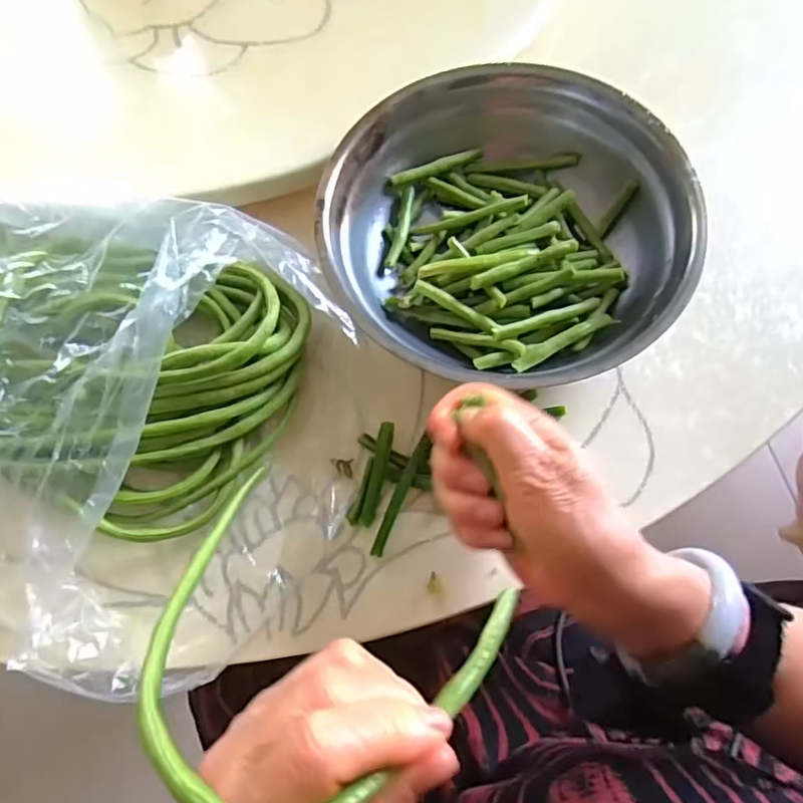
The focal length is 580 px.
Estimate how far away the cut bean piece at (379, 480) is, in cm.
34.7
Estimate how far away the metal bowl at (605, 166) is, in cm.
36.4
